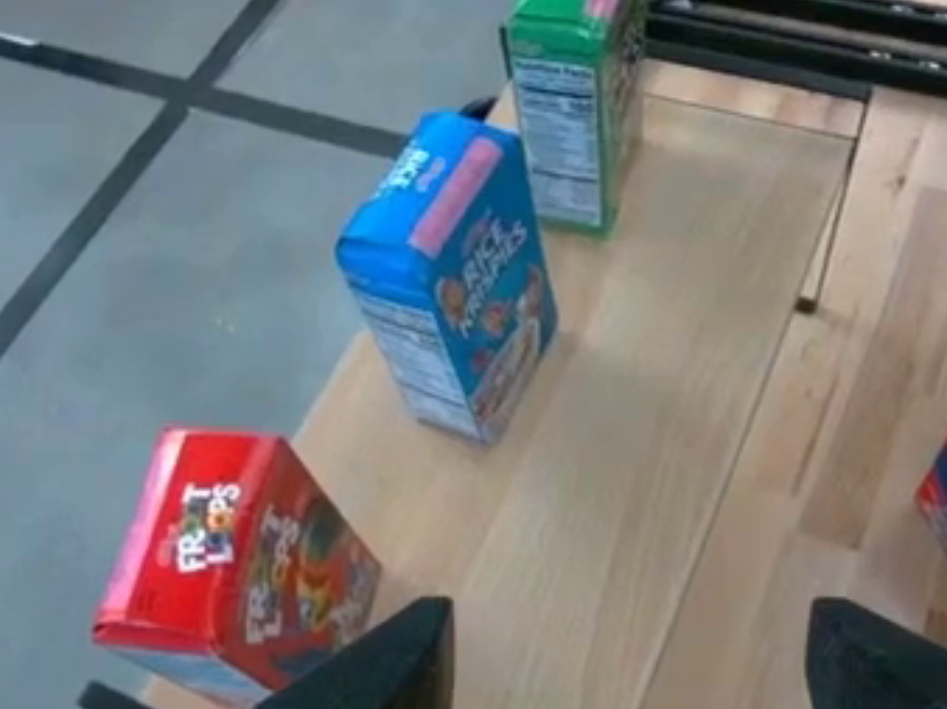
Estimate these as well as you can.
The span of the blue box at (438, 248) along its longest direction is 12.9cm.
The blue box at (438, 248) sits 31.4cm from the camera.
